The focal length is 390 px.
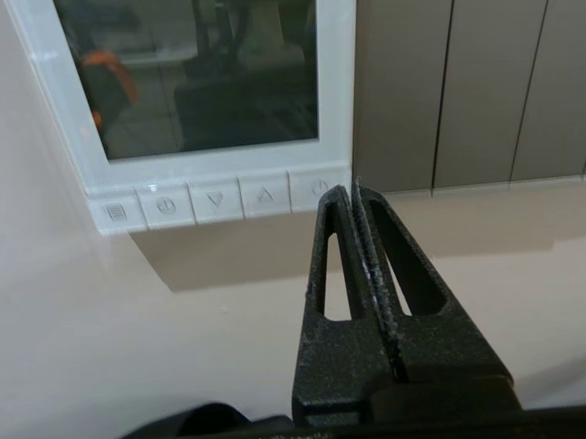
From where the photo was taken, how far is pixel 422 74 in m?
0.114

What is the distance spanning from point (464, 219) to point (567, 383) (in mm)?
158

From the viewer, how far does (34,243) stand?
14.5cm

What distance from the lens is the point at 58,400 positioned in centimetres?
19.3

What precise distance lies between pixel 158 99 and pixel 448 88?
0.084 m

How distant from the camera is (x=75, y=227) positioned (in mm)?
144

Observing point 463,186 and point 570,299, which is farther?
point 570,299

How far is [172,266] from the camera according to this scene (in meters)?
0.158

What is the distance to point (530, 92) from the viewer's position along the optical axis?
12.1cm

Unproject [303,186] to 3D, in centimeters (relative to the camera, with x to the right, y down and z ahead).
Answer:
(0.3, -1.0, 12.6)

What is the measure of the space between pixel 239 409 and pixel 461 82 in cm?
19.3

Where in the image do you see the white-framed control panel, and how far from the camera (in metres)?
(336, 91), 0.111 metres

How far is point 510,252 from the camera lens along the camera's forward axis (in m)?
0.177

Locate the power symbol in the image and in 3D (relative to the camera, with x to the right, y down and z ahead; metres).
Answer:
(317, 187), at (0.008, -0.010, 0.126)

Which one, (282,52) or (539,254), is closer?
(282,52)

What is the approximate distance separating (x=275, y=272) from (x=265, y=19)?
0.100m

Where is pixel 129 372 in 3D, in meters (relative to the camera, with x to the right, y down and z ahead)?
(-0.079, 0.074, 0.188)

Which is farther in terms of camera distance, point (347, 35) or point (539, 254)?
point (539, 254)

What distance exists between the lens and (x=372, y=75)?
113 millimetres
